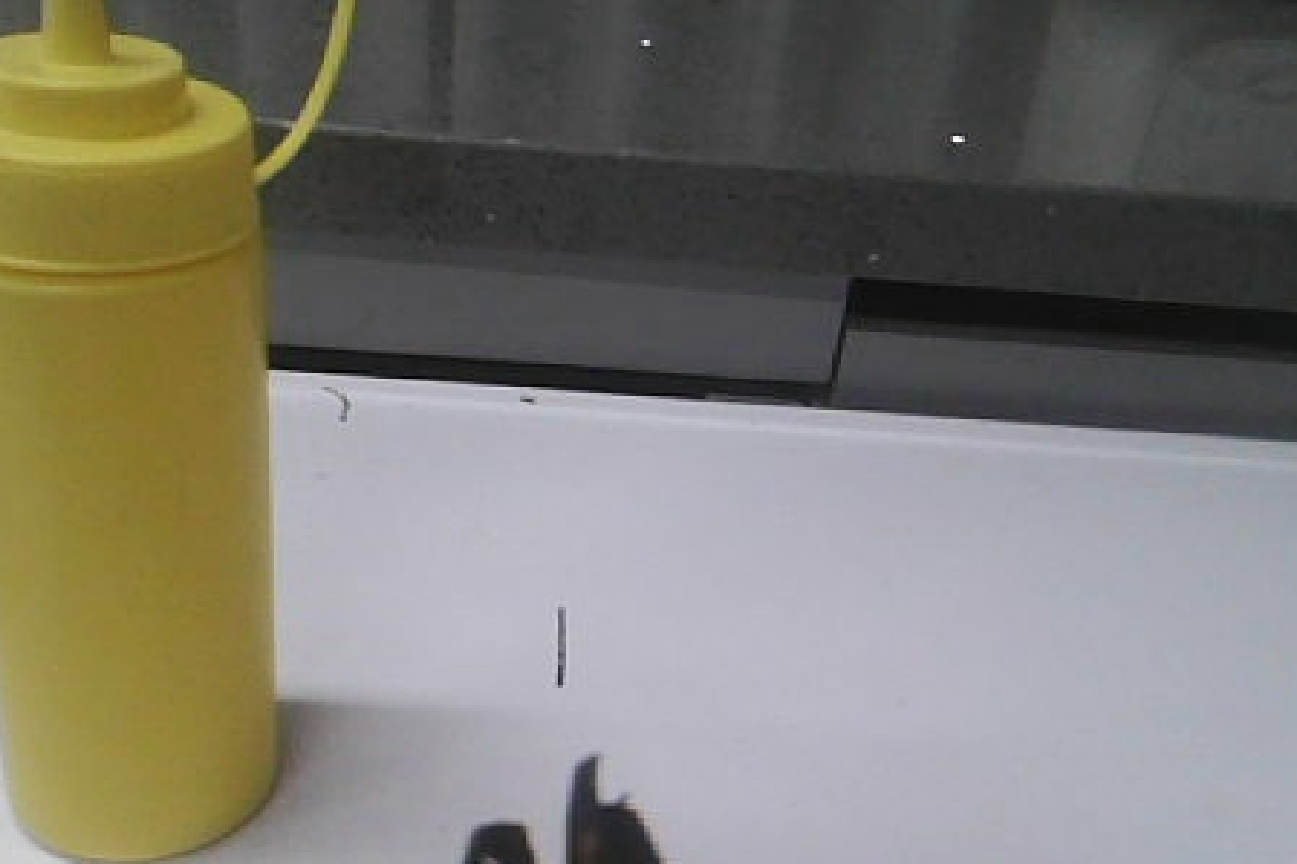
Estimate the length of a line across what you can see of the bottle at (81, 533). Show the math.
Real span: about 17.5 cm
Edges: (48, 848), (135, 35)
Span in the image = sqrt((135 - 48)^2 + (848 - 35)^2) = 818 px
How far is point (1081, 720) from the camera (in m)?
0.395
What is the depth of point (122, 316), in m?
0.253
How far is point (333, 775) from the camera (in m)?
0.352
